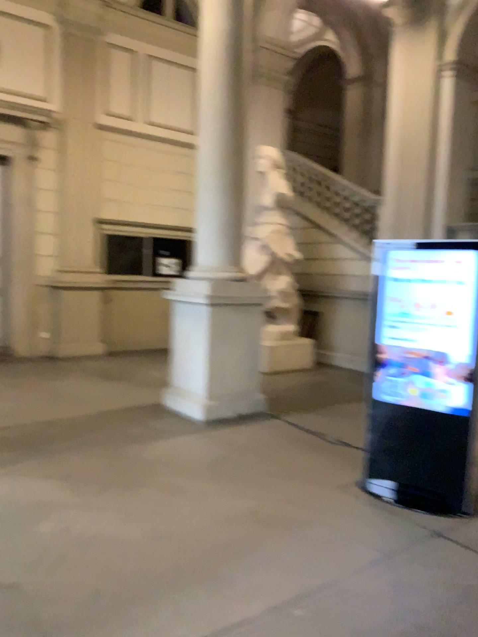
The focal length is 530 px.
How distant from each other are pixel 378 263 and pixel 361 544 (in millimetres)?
1910

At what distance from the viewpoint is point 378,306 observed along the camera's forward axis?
12.8ft

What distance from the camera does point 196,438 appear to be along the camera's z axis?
4914 mm

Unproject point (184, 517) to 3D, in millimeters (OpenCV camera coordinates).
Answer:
(-348, 1255, 3328)

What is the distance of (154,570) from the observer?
108 inches

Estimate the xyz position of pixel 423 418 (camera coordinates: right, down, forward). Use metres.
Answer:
(1.27, 0.70, 3.70)

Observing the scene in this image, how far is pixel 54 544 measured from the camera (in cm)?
295

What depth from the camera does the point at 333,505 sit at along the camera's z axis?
3584 millimetres

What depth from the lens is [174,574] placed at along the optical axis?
2.71 m

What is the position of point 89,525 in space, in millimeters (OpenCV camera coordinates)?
(-899, 1246, 3186)

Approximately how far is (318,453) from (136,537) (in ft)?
6.54

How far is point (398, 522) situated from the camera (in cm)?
338

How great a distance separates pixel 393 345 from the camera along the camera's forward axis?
385cm

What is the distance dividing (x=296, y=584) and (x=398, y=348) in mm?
1815

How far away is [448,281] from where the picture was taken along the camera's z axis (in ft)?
11.9

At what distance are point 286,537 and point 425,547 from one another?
81cm
